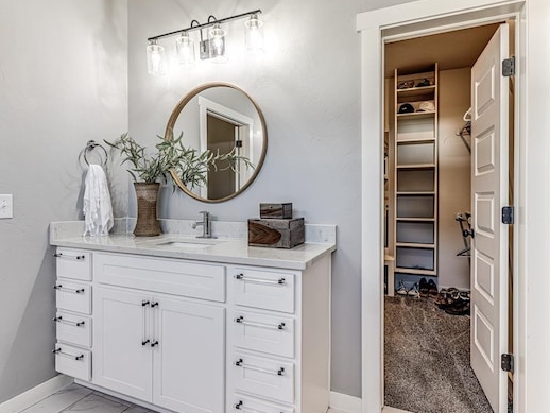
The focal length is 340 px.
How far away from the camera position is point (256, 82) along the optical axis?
2.05 metres

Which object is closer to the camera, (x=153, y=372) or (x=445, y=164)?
(x=153, y=372)

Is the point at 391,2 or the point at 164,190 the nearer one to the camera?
the point at 391,2

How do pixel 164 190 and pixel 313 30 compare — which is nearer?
pixel 313 30

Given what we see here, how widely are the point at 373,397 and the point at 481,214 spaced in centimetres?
117

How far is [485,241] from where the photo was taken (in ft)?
6.26

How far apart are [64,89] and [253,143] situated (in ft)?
3.86

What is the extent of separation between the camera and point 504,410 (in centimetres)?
170

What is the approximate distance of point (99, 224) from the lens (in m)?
2.17

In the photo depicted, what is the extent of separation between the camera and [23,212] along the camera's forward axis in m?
1.85

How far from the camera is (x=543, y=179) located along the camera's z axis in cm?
145

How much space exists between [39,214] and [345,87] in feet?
6.00

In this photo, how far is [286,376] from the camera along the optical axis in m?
1.38

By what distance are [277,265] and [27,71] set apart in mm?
1735

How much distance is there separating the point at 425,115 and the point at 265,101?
266cm

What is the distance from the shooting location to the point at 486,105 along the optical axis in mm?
1889

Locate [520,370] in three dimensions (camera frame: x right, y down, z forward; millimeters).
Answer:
(1115, 742, 1565)

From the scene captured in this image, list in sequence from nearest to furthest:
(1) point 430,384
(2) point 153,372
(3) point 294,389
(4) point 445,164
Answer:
(3) point 294,389
(2) point 153,372
(1) point 430,384
(4) point 445,164

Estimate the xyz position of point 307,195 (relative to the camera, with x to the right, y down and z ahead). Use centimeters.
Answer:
(18, -6, 192)

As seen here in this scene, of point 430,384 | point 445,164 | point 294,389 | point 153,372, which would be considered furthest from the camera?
point 445,164

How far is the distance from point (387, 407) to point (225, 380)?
0.96m

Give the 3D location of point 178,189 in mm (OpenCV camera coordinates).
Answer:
(-648, -114, 2315)

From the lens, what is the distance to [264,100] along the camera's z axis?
2026 millimetres
